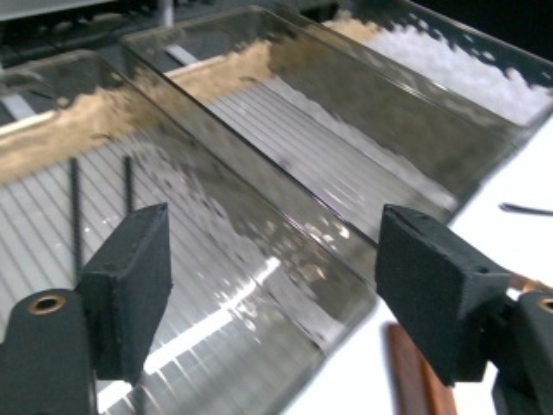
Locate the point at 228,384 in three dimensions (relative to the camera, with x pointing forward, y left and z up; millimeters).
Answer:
(202, 26, -96)

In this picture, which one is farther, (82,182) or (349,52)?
(349,52)

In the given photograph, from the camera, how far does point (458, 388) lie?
8.98 inches

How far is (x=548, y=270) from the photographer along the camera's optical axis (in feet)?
0.997

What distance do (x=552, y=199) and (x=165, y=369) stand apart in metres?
0.365

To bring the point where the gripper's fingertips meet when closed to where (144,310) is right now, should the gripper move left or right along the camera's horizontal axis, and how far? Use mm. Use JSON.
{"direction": "left", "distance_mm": 27}

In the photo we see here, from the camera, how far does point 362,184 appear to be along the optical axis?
32.9 cm

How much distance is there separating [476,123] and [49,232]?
0.322 metres

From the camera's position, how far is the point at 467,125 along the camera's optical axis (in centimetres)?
30.5

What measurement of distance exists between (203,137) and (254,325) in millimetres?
125

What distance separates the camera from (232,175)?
205 millimetres

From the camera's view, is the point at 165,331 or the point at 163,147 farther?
the point at 163,147

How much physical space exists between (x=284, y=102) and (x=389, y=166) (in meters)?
0.126

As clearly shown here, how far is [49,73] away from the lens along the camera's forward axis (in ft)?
0.819

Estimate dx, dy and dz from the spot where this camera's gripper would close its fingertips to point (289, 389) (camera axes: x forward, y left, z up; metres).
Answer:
(0.085, -0.007, -0.089)

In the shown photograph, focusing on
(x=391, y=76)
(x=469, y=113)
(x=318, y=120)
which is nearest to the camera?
(x=469, y=113)

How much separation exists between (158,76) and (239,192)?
0.113 meters

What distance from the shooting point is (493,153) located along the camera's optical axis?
0.302 meters

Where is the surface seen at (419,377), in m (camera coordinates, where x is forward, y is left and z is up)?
(0.217, -0.079, -0.095)

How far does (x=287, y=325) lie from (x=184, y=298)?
66 millimetres

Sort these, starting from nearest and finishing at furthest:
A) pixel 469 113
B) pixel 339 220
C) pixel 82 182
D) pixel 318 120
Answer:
pixel 339 220, pixel 82 182, pixel 469 113, pixel 318 120

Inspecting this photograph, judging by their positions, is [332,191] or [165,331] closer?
[165,331]

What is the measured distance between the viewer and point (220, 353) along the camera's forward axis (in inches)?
8.31

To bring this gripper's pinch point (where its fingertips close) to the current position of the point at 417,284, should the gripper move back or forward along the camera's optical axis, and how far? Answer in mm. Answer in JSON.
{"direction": "back", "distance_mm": 29}

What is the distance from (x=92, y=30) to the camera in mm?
1640

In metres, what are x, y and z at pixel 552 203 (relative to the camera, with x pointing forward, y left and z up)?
(0.361, -0.248, 0.004)

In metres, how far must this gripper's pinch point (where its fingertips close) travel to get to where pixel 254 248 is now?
0.119
